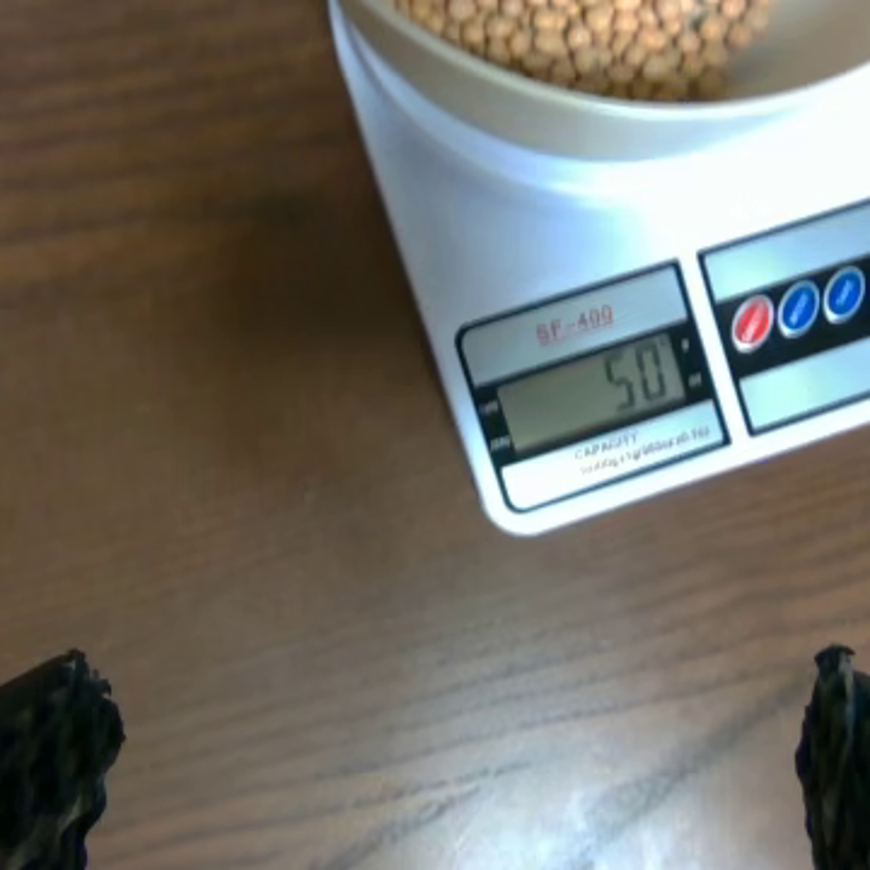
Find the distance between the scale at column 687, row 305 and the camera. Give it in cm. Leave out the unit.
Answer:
22.3
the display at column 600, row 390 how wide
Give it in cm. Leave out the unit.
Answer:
2.0
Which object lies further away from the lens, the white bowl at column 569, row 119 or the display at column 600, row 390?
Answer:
display
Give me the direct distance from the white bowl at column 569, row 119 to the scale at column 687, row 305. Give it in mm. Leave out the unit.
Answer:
88
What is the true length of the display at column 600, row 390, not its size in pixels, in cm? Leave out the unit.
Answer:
5.2
